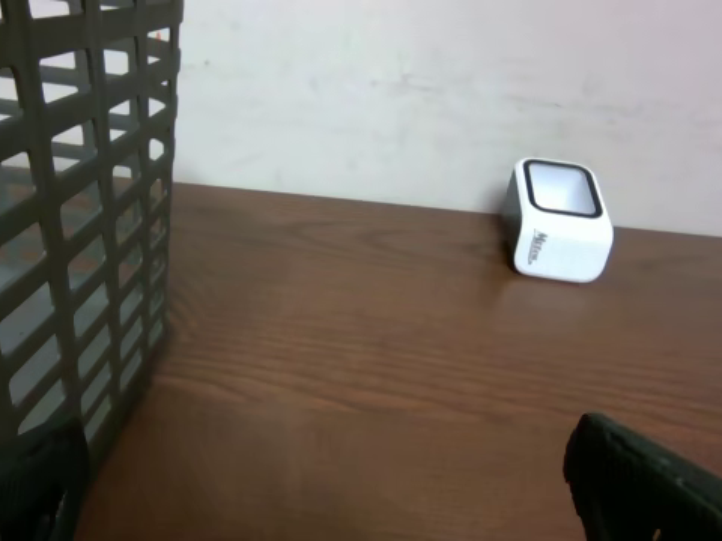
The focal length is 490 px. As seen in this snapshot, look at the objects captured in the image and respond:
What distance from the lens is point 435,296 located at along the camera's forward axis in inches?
17.86

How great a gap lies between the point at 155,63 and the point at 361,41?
14.62 inches

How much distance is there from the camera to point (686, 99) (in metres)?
0.57

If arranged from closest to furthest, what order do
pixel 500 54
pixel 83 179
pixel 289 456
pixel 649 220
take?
pixel 83 179 → pixel 289 456 → pixel 500 54 → pixel 649 220

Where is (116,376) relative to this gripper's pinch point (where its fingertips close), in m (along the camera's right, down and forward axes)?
(-0.118, 0.021, 0.148)

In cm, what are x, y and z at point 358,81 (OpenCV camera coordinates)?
(-0.4, -21.3, 55.3)

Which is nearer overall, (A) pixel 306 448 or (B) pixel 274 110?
(A) pixel 306 448

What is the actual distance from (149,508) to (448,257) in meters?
0.37

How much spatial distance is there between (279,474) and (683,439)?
273 millimetres

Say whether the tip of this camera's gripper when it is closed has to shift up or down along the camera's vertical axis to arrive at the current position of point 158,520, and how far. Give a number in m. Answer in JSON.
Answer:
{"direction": "down", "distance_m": 0.093}

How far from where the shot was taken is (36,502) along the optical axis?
77 millimetres

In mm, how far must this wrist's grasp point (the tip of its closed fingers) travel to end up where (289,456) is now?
206

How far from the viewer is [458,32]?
0.53 metres

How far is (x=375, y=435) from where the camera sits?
12.08 inches

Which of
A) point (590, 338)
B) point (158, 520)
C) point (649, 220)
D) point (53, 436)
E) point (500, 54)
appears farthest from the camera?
point (649, 220)

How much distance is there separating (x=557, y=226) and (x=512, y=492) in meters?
0.28

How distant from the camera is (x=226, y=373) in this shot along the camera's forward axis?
0.33m

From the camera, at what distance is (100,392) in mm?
229

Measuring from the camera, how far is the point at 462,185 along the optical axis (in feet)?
2.03

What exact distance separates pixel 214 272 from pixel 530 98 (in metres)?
0.40

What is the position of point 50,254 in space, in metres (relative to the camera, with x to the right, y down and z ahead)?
(-0.105, -0.005, 0.156)

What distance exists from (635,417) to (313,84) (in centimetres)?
44.4

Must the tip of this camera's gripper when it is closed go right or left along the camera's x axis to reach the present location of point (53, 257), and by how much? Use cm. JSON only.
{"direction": "left", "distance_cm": 9.7}

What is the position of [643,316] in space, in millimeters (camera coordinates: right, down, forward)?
(259, 42, 473)

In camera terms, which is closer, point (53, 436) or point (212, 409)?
point (53, 436)

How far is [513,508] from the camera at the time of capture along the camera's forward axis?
0.28 meters

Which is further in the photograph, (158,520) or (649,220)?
(649,220)
